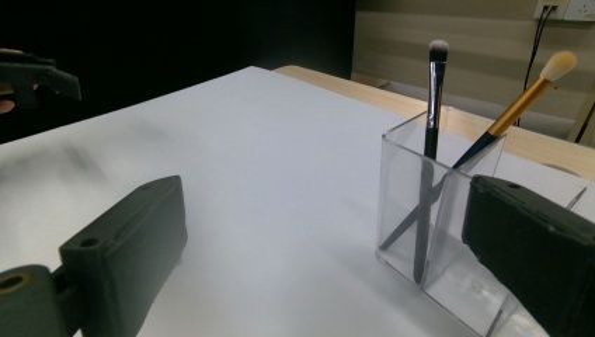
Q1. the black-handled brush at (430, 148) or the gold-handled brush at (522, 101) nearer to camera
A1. It looks like the gold-handled brush is nearer.

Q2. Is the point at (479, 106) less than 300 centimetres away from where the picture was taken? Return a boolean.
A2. True

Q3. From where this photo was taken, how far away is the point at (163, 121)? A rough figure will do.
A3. It's 46 centimetres away.

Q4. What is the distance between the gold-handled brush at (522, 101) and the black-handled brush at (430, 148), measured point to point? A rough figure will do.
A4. Roughly 5 centimetres.

